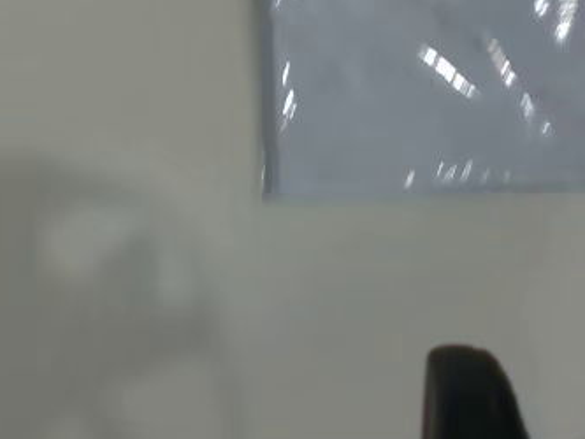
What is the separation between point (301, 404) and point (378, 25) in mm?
196

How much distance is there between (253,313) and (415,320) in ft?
0.279

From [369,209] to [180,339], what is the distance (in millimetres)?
116

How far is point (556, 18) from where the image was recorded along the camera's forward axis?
1.869 feet

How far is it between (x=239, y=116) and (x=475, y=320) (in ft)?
0.533

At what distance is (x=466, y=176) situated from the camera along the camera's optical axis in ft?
1.837

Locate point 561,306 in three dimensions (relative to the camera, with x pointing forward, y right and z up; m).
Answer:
(0.575, 0.142, -0.046)

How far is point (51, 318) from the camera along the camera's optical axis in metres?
0.510

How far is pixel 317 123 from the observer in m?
0.539

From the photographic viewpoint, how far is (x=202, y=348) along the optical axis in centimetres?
52.8

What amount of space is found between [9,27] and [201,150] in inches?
4.23

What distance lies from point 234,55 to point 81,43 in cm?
7.4

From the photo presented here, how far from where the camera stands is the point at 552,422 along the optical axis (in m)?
0.576

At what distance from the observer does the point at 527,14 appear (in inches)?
22.27

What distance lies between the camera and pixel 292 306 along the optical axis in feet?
1.768

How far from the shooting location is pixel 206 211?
528mm

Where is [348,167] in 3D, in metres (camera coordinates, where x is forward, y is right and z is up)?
(0.544, 0.029, 0.026)

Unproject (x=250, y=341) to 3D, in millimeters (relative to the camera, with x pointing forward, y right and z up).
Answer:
(534, -21, -60)
